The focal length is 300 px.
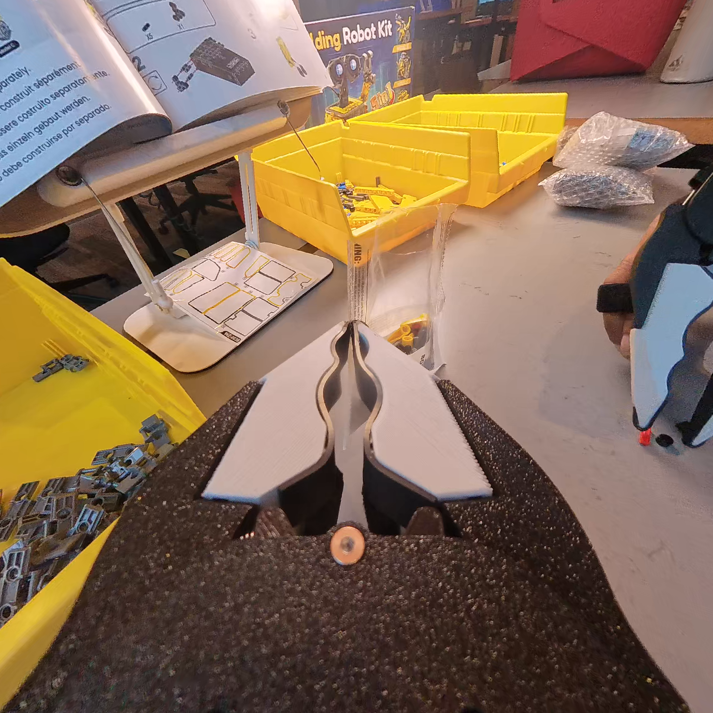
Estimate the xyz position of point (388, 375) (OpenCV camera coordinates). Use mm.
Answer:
(11, 6, 99)

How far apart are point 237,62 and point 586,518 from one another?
395 millimetres

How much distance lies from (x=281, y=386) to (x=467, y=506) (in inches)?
2.39

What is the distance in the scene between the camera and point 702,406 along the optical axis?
0.580 ft

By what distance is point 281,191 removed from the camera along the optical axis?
409mm

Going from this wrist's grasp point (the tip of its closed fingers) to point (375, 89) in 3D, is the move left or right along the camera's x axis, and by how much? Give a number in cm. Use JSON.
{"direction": "right", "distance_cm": 3.6}

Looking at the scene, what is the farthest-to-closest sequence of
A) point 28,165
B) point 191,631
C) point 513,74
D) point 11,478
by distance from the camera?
point 513,74
point 11,478
point 28,165
point 191,631

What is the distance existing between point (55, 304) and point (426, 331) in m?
0.279

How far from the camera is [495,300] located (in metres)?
0.308

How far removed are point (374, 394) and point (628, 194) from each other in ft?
1.538

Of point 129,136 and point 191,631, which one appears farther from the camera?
point 129,136

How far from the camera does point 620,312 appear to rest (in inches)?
8.52

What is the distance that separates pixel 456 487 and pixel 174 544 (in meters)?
0.057

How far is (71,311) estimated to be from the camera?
198mm

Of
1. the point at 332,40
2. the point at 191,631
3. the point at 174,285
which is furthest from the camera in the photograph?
the point at 332,40

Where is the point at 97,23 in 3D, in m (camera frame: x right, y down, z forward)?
(-0.154, -0.197, 0.177)

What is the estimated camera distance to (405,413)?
3.33 inches

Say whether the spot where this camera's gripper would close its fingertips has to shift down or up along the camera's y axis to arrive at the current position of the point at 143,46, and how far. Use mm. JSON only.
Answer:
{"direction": "up", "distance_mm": 197}

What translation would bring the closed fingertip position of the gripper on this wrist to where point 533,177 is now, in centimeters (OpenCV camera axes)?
(30.4, -29.2, 36.1)

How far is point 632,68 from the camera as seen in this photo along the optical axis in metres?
0.678

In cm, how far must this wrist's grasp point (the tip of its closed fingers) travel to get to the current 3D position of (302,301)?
21.2

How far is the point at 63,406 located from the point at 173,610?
13.03 inches

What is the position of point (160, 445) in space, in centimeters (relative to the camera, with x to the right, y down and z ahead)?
(-15.2, 6.8, 23.1)

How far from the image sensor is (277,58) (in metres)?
0.255

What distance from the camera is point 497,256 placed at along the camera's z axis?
0.363 meters

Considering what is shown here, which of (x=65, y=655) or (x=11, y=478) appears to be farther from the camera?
(x=11, y=478)

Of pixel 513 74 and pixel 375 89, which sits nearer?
pixel 375 89
